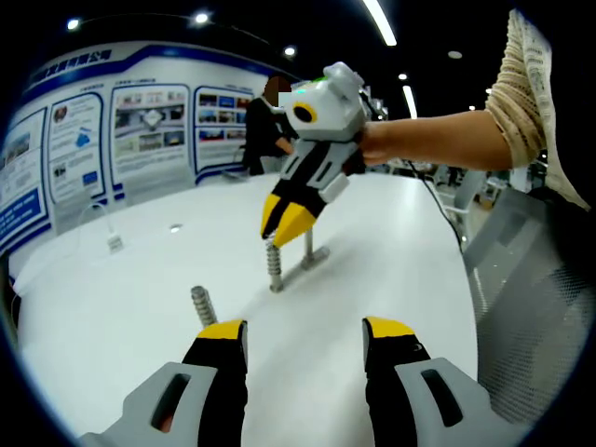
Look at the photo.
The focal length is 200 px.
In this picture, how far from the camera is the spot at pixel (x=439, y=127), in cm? Around 17.9 centimeters
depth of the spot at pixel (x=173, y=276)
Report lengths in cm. Around 23.9 centimeters
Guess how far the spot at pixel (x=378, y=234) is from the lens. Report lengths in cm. Around 37.3 centimeters
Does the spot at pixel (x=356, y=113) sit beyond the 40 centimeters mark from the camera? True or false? False
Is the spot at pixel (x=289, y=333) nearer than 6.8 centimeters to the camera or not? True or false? False
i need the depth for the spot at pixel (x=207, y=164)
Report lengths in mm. Around 2061 millimeters
